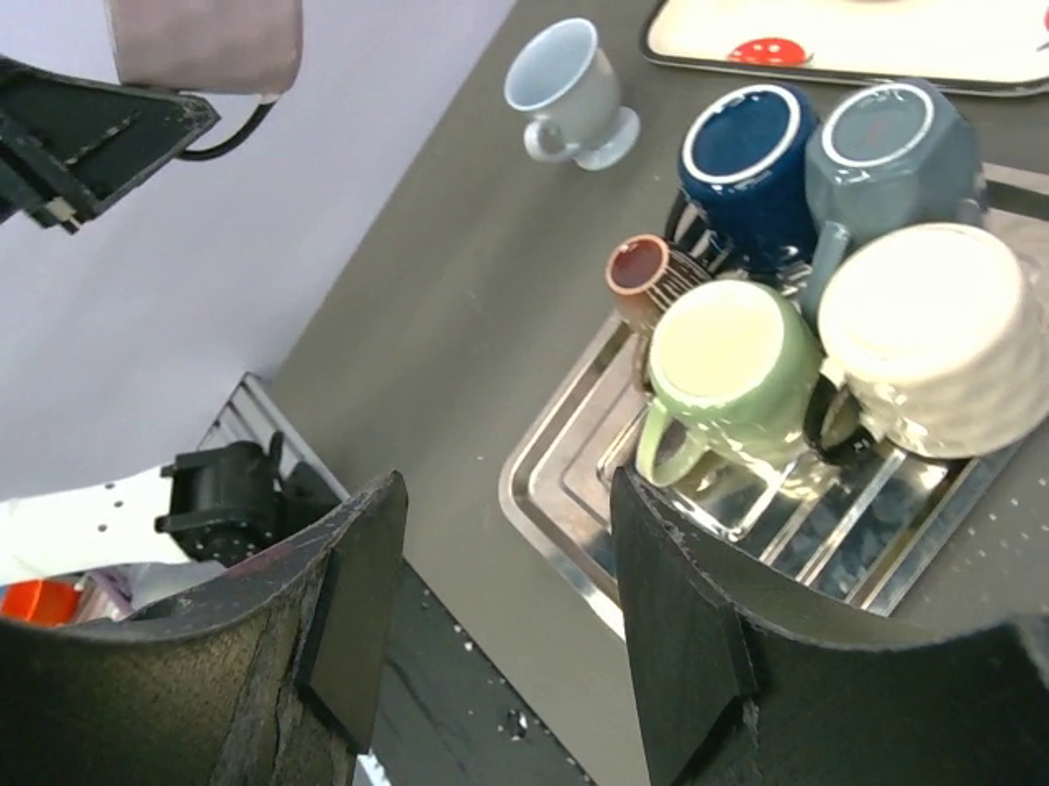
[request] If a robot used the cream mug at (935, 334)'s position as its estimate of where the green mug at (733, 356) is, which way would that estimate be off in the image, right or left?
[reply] Right
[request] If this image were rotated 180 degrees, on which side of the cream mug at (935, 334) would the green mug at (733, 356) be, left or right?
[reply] Right
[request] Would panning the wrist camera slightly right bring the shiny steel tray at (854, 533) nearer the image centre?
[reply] Yes
